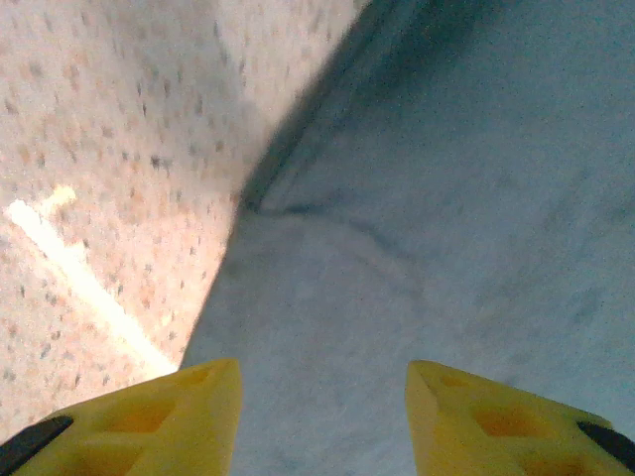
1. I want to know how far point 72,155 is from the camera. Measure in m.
~0.111 metres.
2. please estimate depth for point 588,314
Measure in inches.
~9.8 inches.
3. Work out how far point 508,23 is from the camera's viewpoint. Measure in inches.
~5.4 inches.
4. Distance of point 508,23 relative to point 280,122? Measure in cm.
~9.0 centimetres.
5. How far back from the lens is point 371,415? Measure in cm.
~21.8 centimetres.
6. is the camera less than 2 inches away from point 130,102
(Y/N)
N.
